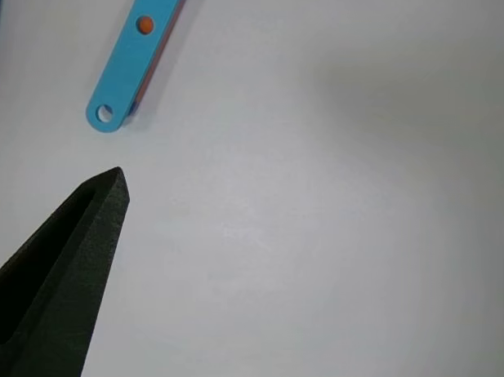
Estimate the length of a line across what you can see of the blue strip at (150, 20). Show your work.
Real size: about 2.0 cm
Edge pixels: (130, 12), (167, 28)
Size in pixels = sqrt((167 - 130)^2 + (28 - 12)^2) = 40 px
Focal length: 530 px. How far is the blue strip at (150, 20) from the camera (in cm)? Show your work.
Distance = focal length * real size / size in pixels = 530 * 2.0 / 40 = 26.5 cm
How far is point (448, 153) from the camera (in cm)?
27.5
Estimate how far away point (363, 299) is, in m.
0.294
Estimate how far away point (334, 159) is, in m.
0.282
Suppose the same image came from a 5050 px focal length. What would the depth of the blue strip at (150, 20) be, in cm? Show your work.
Distance = focal length * real size / size in pixels = 5050 * 2.0 / 40 = 252.5 cm
